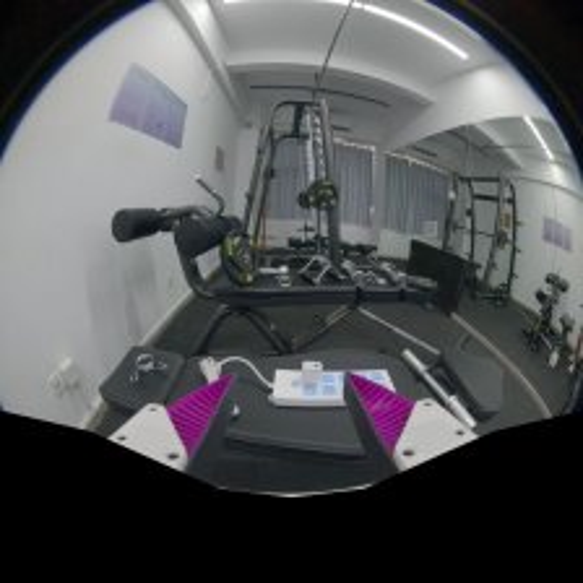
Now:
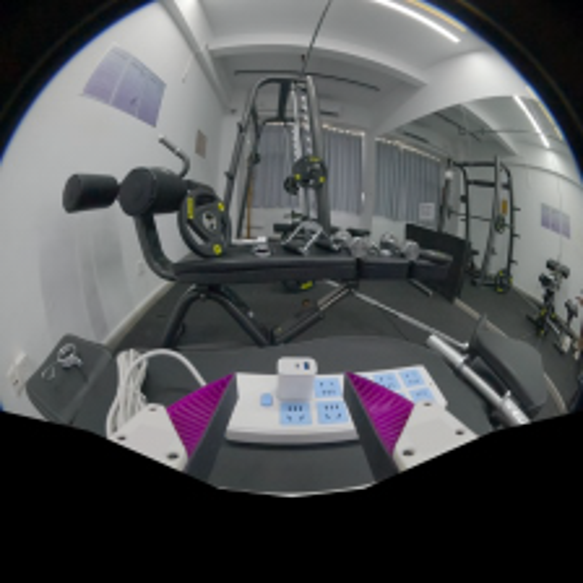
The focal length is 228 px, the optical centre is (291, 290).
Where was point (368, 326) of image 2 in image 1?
[369, 337]
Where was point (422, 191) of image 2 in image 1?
[430, 204]
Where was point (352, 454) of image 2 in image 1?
[339, 414]
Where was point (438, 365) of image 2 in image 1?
[402, 372]
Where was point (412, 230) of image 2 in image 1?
[416, 246]
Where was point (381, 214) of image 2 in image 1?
[389, 227]
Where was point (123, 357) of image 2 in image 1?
[206, 362]
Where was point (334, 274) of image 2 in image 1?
[339, 300]
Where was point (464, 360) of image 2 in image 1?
[426, 369]
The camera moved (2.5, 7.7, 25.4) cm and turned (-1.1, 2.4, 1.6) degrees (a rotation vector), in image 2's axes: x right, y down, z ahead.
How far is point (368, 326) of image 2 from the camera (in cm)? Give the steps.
Same point in image 1: (369, 337)
Lens distortion: small
Corrected for the turn = (369, 337) rotated by (1.1, -2.4, -1.6) degrees = (359, 330)
Disparity in x = 359 - 368 = -9 px, too small to triangulate
Estimated depth ≈ 156.0 cm
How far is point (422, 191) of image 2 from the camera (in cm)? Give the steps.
Same point in image 1: (430, 204)
Lens distortion: too large to triangulate
Estimated depth ≈ 428.0 cm
